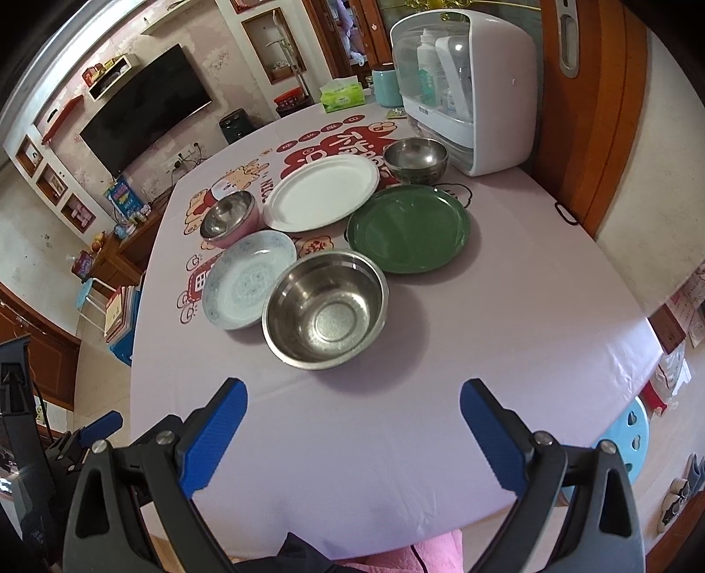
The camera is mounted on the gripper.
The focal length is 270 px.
Up or down in the image: which way must the large steel bowl at (326, 311) move to reach the pink-sided bowl at (229, 218)? Up
Quick one: is the white storage box at (485, 88) farther from the lens than the blue-patterned plate at (249, 284), or closer? Closer
Is the large steel bowl at (326, 311) narrow enough to fit between gripper fingers that open to 8 cm? True or false? False
If the pink-sided bowl at (229, 218) stays put, which way does the green plate at (408, 229) go to reach it, right or left? Left
Pretend the robot grabs the pink-sided bowl at (229, 218) and brings it to the white storage box at (485, 88). Does the gripper carry it left or right in the frame? Right
